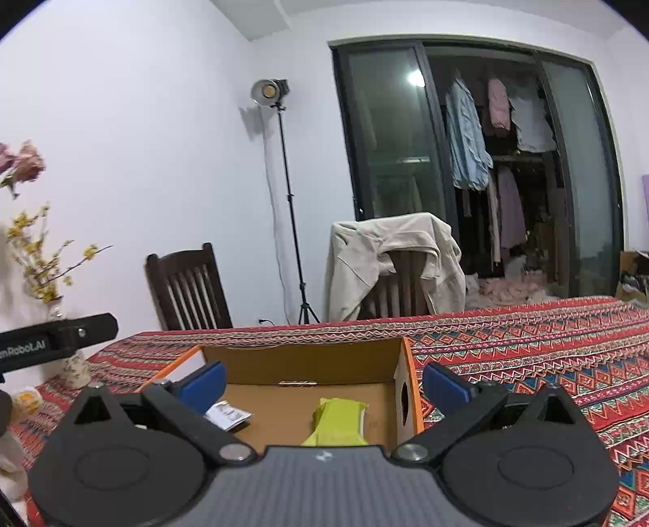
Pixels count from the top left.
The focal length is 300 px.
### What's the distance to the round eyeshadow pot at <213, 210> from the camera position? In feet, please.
Not found.

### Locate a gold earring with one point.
Can't see any gold earring.

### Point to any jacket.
<385, 261>

